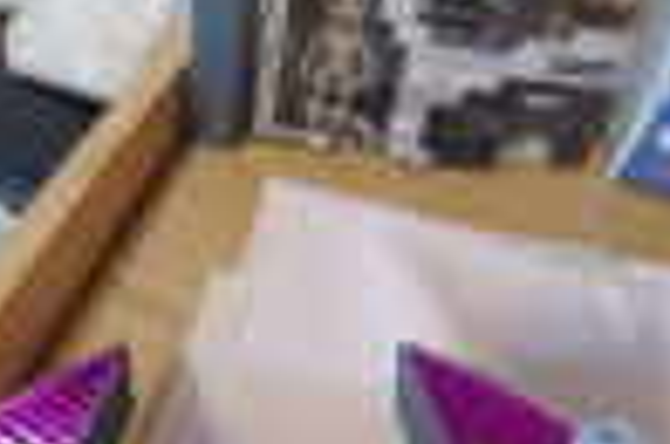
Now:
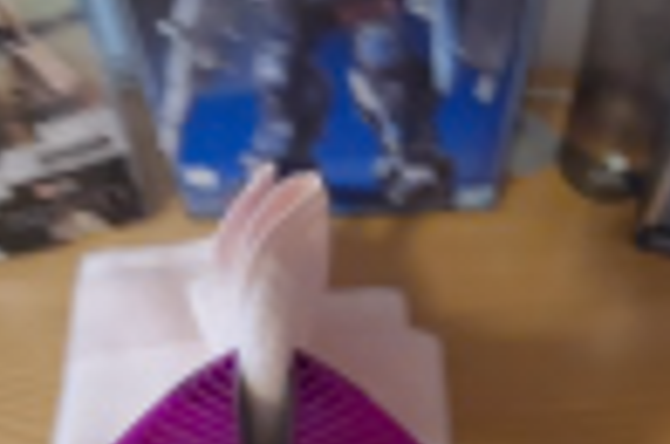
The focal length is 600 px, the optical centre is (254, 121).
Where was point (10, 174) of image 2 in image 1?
[515, 66]
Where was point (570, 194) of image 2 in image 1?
out of view
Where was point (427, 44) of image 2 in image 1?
out of view
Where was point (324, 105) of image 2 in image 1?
out of view
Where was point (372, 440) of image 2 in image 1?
on the gripper
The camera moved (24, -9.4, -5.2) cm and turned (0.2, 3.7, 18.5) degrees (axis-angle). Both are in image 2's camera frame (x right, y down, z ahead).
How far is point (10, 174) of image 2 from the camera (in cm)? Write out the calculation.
Same point in image 1: (515, 66)
Lens distortion: too large to triangulate
Estimated depth ≈ 33.4 cm
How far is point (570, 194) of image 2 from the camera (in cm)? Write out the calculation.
Same point in image 1: out of view, so can't triangulate
Estimated depth ≈ 34.7 cm
